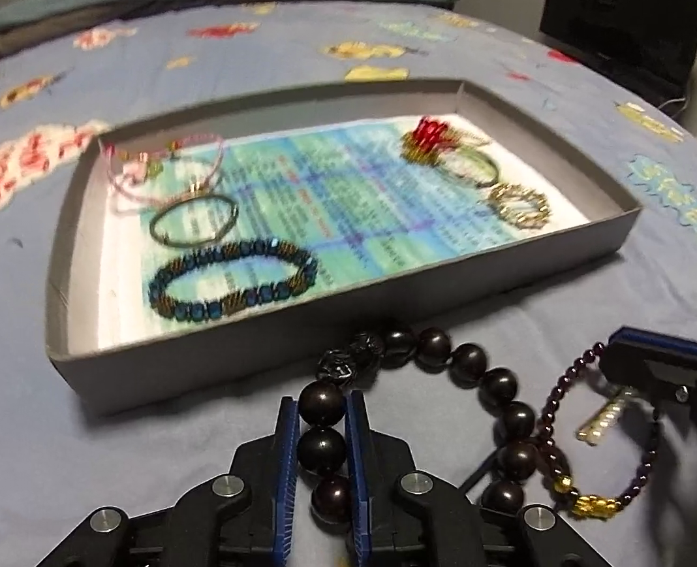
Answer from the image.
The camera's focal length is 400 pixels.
Prompt: I'd like to know the distance between the surface at 70,148 and the surface at 369,403.
A. 30.5 cm
B. 17.4 cm
Response: A

Prompt: Between the surface at 65,526 and the surface at 410,81, what's the distance?
A. 70.0 cm
B. 16.7 cm
C. 143.2 cm
D. 34.2 cm
Response: D

Prompt: Compute the norm of the vector from the surface at 583,215 to the surface at 347,537.
A. 11.3 cm
B. 5.4 cm
C. 49.2 cm
D. 23.6 cm
Response: D

Prompt: Please tell me the depth of the surface at 65,526 as seen from the camera.
A. 18.1 cm
B. 9.0 cm
Response: B

Prompt: which one closer to camera, the surface at 583,215 or the surface at 410,81?
A. the surface at 583,215
B. the surface at 410,81
Response: A

